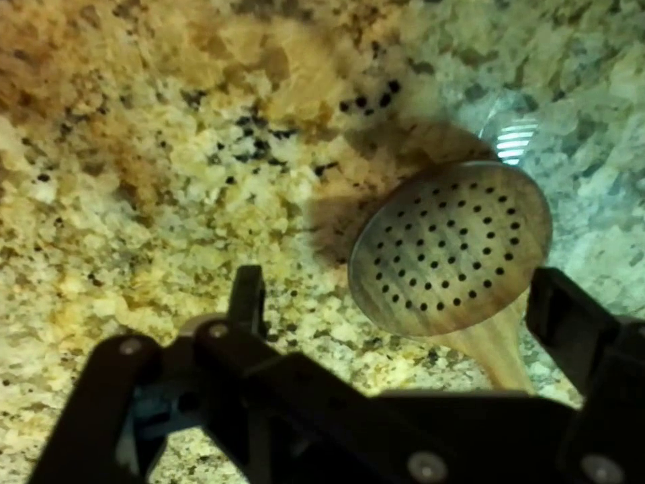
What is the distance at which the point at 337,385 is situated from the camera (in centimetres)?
8.9

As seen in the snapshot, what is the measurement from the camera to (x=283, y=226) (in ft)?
0.640

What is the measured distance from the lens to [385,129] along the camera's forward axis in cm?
18.1

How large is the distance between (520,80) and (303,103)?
7.8 cm

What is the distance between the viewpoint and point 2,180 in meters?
0.171

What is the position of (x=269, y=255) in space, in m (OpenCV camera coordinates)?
(-0.022, 0.005, 0.201)

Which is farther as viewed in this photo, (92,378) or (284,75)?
(284,75)

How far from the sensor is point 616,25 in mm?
175

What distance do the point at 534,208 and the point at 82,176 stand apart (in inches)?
6.64

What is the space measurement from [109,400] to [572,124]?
183 mm

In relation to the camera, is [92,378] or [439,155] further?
[439,155]

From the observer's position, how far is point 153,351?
106mm

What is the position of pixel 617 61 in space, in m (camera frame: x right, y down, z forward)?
(0.105, -0.065, 0.181)

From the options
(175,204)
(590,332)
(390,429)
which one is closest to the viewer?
(390,429)

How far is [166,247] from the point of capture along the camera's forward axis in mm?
193

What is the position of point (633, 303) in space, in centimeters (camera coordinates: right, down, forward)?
(14.8, 2.9, 24.0)

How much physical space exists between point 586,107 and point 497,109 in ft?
0.114

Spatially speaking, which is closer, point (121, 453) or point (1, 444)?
point (121, 453)

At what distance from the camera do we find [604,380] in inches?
3.57

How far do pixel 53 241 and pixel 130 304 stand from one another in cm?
3.9

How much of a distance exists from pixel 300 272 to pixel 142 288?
65mm

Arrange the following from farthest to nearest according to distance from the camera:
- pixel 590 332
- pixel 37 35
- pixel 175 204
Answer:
pixel 175 204 > pixel 37 35 > pixel 590 332

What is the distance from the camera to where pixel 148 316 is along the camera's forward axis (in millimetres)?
207
